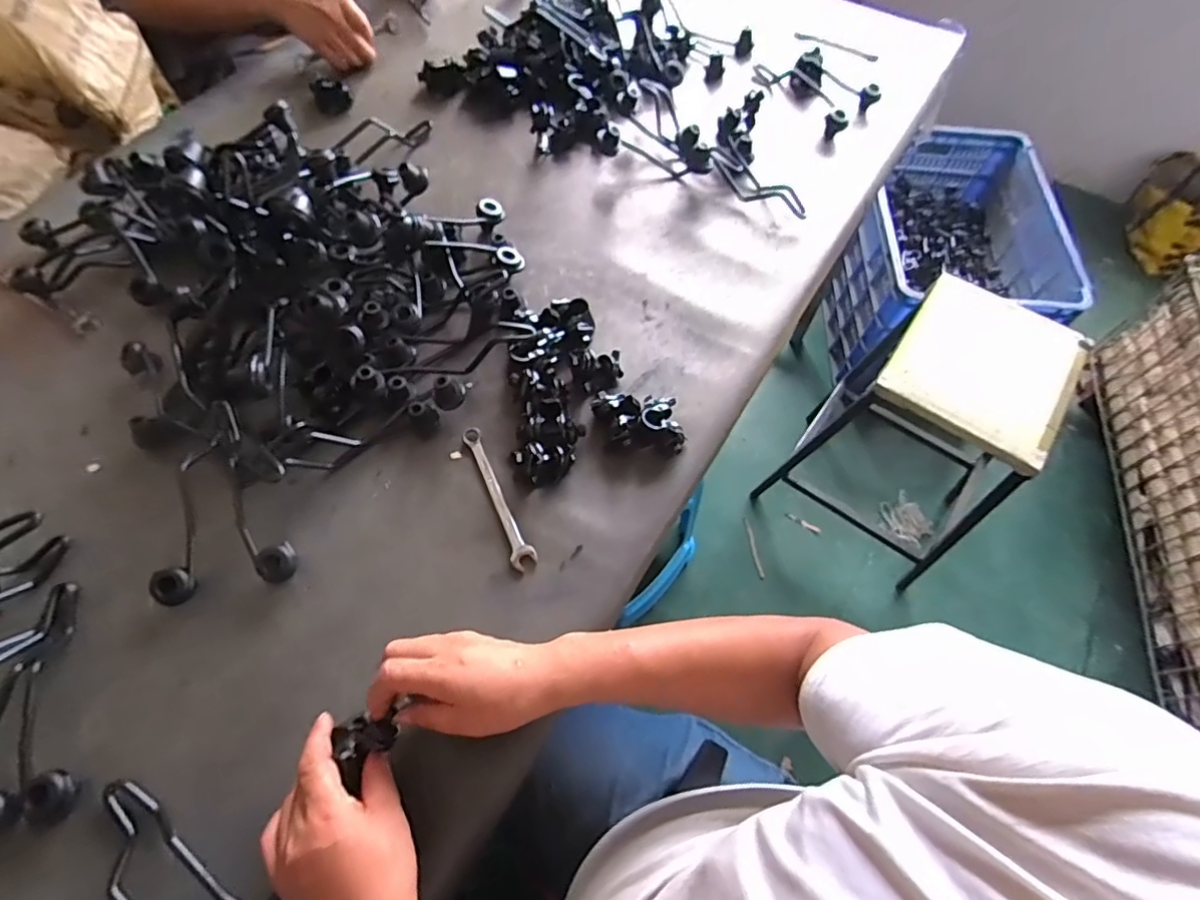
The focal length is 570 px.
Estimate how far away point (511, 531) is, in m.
0.578
